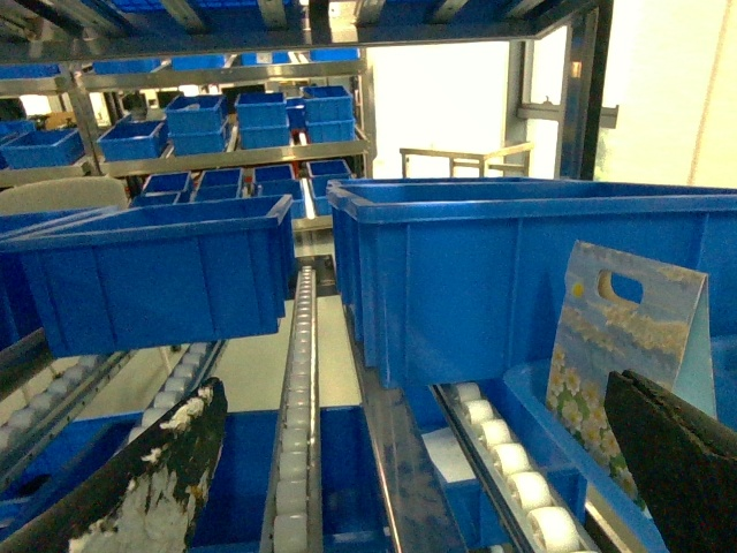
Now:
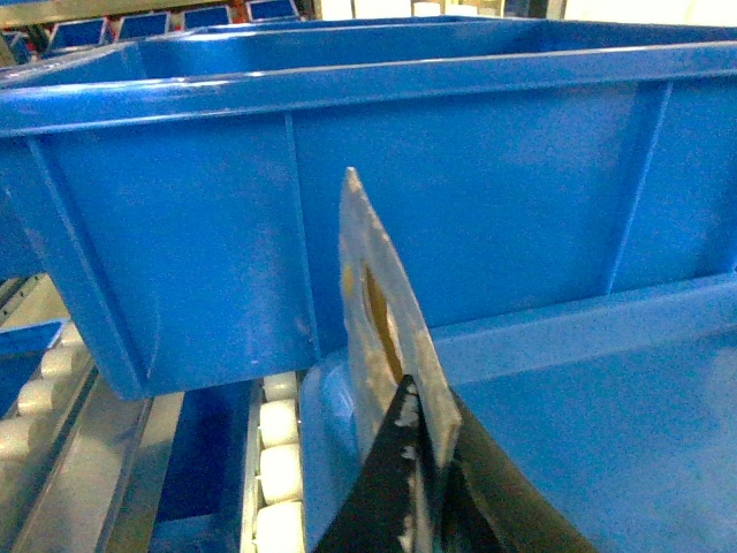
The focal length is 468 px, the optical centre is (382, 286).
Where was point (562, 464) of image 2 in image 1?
hidden
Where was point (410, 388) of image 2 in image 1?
on the gripper
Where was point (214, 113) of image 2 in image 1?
[493, 217]
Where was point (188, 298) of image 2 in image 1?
[446, 319]
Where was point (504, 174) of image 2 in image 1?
hidden
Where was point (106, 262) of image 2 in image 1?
[413, 293]
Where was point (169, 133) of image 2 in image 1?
[467, 225]
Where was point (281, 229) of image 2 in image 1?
[506, 280]
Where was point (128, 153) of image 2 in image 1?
[445, 234]
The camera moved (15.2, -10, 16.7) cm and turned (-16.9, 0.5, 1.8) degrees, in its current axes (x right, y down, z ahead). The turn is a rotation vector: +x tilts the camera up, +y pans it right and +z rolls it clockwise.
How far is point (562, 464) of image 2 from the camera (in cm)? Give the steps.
Match in image 1: hidden, so can't triangulate
Estimated depth ≈ 24.2 cm
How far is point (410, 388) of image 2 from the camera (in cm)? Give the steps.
Match in image 1: it moves with the camera, so can't triangulate
Estimated depth ≈ 8.5 cm
